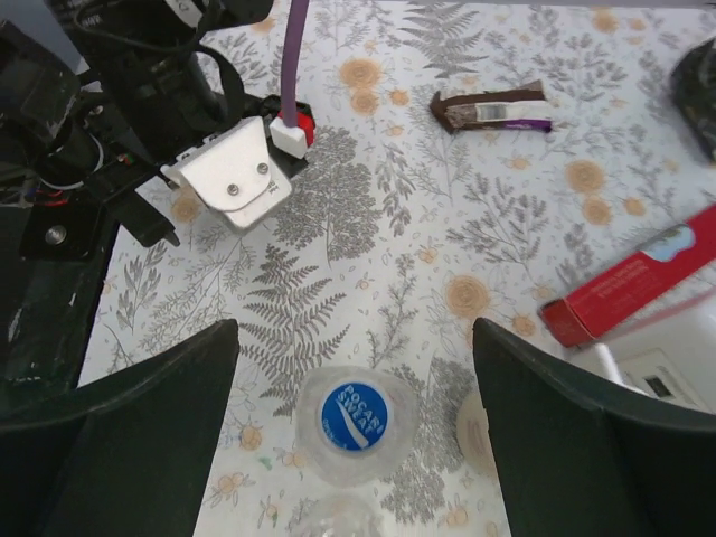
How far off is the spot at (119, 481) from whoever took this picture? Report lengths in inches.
Its depth is about 3.0 in.
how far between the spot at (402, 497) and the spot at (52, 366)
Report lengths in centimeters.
Approximately 32.0 cm.
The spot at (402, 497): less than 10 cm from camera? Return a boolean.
False
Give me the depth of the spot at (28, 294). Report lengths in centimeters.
The spot at (28, 294) sits about 40.4 cm away.
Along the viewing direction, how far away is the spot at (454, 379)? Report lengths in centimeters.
About 37.2 cm from the camera.
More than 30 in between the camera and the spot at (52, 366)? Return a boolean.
False
